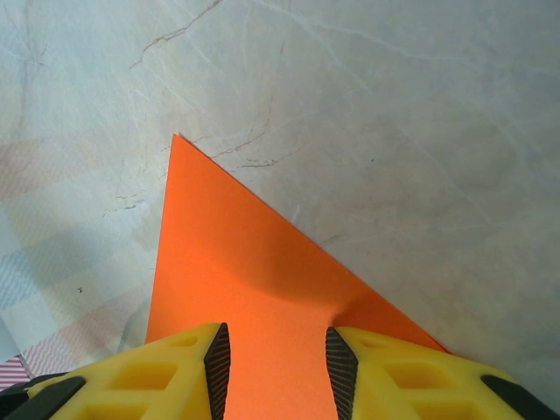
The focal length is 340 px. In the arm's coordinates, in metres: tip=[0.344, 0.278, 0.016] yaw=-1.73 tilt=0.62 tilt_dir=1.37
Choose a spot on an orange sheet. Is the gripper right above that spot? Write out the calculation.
Orange sheet: at (236, 266)
Spot straight below the gripper: (296, 324)
Offset right in the image ~ -0.022 m
Offset up in the image ~ 0.012 m
Image right, in the arm's axes = (cos(yaw), sin(yaw)) = (cos(-1.73), sin(-1.73)) = (-0.159, -0.987)
Image up, in the arm's axes = (-sin(yaw), cos(yaw)) = (0.987, -0.159)
Move = offset right * image right + offset up * image up = -0.022 * (-0.159, -0.987) + 0.012 * (0.987, -0.159) = (0.015, 0.020) m
Target = tip + move = (0.344, 0.278) + (0.015, 0.020) = (0.359, 0.298) m
Length of the move = sqrt(0.015**2 + 0.020**2) = 0.025 m
Lined up (within 0.02 m)? 0.025 >= 0.02, so no
